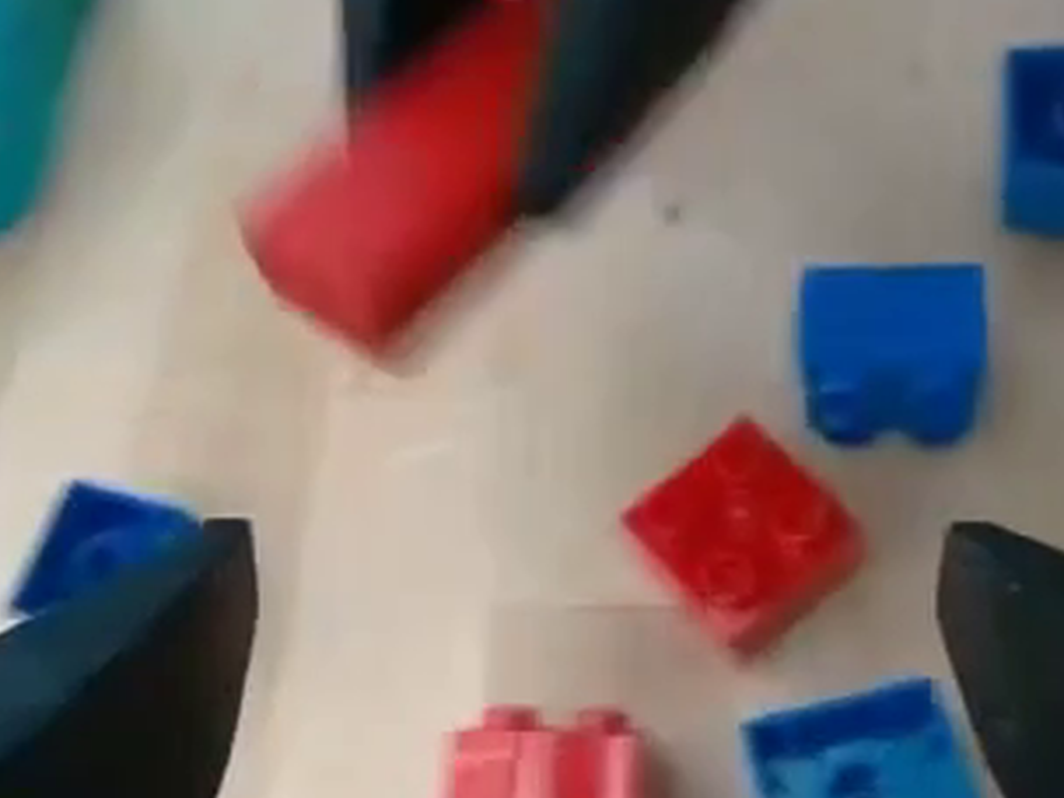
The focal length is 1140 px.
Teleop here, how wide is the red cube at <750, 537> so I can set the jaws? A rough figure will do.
3 cm
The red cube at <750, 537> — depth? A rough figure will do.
20 cm
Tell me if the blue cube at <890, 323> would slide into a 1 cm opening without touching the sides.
No
